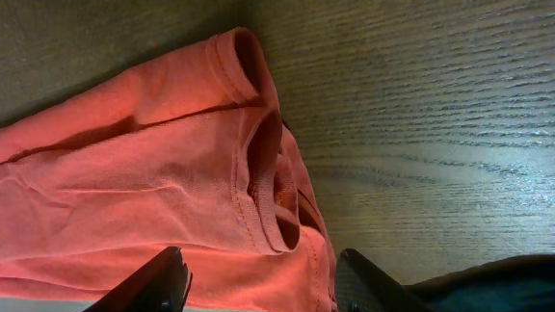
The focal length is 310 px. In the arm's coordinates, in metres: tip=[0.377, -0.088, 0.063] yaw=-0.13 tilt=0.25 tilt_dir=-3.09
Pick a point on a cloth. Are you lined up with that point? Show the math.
Cloth: pixel (156, 165)
Where the gripper would land: (286, 183)
Gap right in the picture ≈ -0.070 m
Gap up in the picture ≈ -0.008 m (measured parallel to the ground, though from here the point appears above the landing spot)
Picture right, in the arm's axes = (cos(yaw), sin(yaw)) = (cos(-0.13), sin(-0.13)) = (0.992, -0.130)
Picture up, in the arm's axes = (-sin(yaw), cos(yaw)) = (0.130, 0.992)
Move = gap right × picture right + gap up × picture up = -0.070 × (0.992, -0.130) + (-0.008) × (0.130, 0.992) = (-0.070, 0.001) m
Target = tip + move = (0.377, -0.088) + (-0.070, 0.001) = (0.307, -0.087) m
Length of the move = √((-0.070)² + 0.001²) = 0.070 m
Lined up (within 0.02 m)? 0.070 ≥ 0.02, so no
